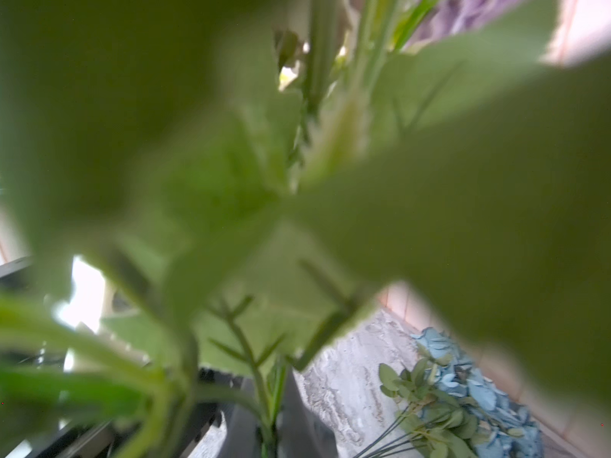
Range to pixel (356, 337)? Report lengths in cm. Answer: 68.6
Range to pixel (275, 352)? Report lengths in cm. Answer: 7.7
Range to pixel (257, 420)? Report lengths in cm. Answer: 6.4
Range to pixel (380, 404)? Report lengths in cm. Answer: 52.5
Range to pixel (400, 420)? Report lengths in cm. Answer: 50.5
Range to pixel (455, 410)? Report lengths in cm. Answer: 43.2
What's the z-distance of pixel (366, 429) from the camera? Report lengths in cm. Answer: 48.2
